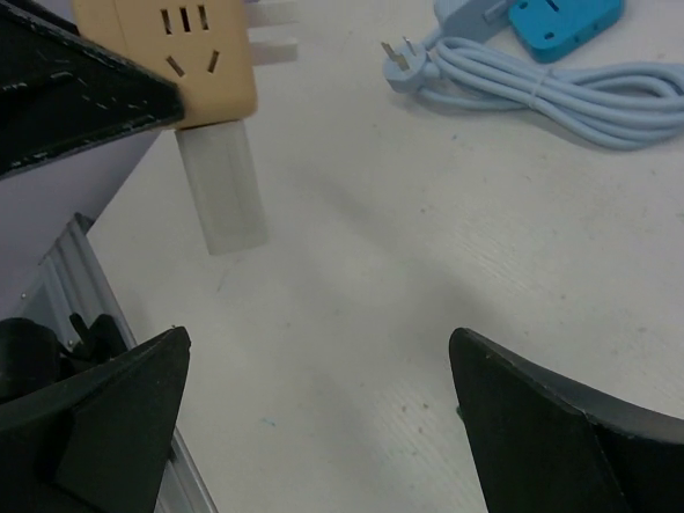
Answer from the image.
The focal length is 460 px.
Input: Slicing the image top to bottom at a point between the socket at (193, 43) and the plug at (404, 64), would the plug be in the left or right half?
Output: Right
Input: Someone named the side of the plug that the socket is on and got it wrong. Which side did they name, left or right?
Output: Right
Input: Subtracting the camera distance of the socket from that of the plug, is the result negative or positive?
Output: Positive
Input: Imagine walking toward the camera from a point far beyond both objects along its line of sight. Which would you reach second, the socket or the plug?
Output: The socket
